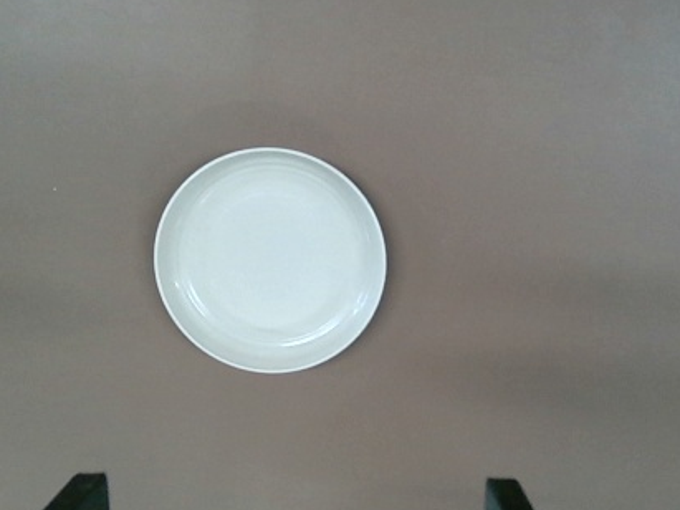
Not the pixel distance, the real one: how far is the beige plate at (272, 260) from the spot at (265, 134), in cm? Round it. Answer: 11
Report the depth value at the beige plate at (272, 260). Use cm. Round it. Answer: 57
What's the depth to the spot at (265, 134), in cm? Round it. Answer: 55
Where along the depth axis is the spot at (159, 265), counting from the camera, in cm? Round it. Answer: 56
